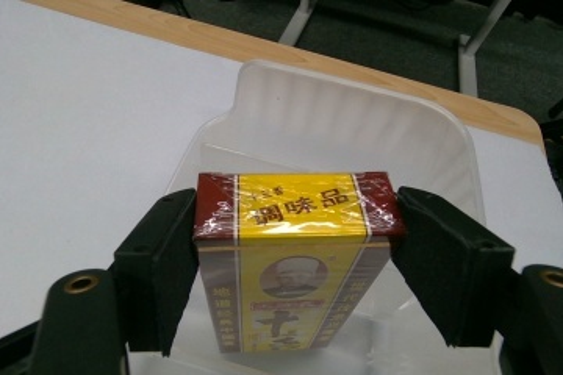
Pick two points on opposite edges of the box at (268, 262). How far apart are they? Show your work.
Actual span ≈ 5.1 cm
Opposite edges: (201, 263), (387, 261)
Span in pixels = √((387 − 201)² + (263 − 261)²) = 186 px
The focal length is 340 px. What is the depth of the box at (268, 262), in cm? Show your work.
Distance = focal length × actual span / span in pixels = 340 × 5.1 / 186 = 9.3 cm
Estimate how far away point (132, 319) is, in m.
0.067
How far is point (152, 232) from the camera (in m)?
0.073
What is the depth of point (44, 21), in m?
0.324
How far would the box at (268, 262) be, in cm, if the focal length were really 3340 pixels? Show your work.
Distance = focal length × actual span / span in pixels = 3340 × 5.1 / 186 = 91.6 cm
